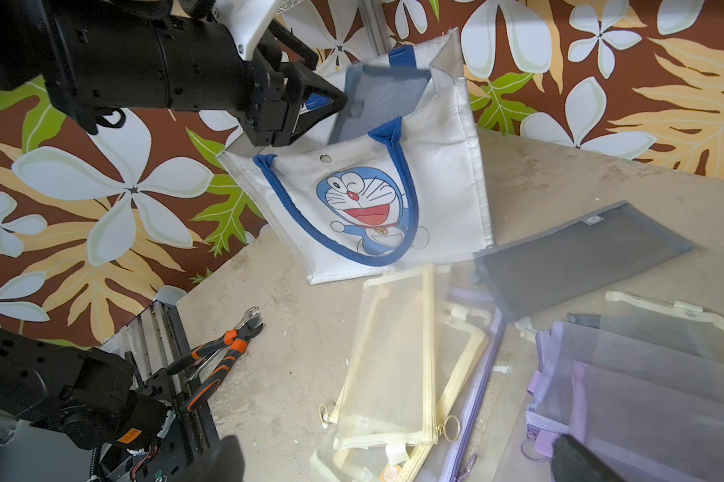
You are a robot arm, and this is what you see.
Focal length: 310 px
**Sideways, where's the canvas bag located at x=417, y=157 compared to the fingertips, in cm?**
right 2.2 centimetres

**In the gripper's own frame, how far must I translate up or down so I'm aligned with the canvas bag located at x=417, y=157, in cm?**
up 4.2 centimetres

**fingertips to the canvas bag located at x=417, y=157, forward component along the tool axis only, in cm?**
30.7 centimetres

